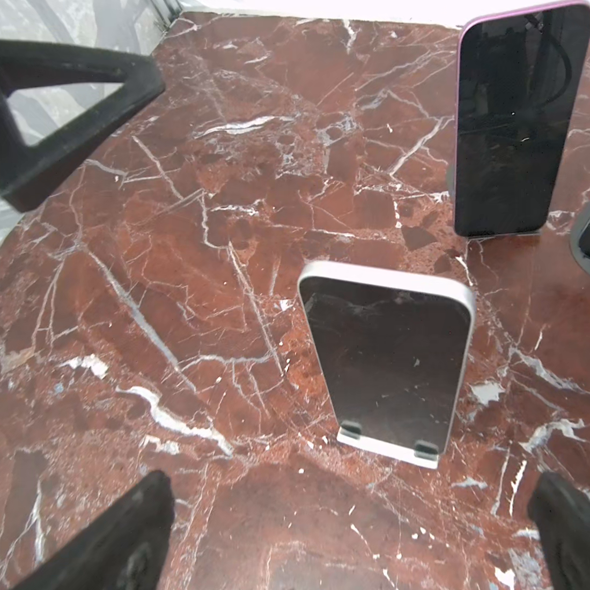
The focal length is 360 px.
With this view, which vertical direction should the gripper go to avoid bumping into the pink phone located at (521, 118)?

down

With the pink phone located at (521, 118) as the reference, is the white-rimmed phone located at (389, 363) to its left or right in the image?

left

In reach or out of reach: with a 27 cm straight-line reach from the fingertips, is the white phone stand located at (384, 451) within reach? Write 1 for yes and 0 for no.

1

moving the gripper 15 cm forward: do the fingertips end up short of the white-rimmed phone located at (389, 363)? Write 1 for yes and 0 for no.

0

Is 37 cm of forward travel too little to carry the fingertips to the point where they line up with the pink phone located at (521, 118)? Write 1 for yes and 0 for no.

0

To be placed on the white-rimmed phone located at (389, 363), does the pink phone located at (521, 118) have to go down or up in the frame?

down

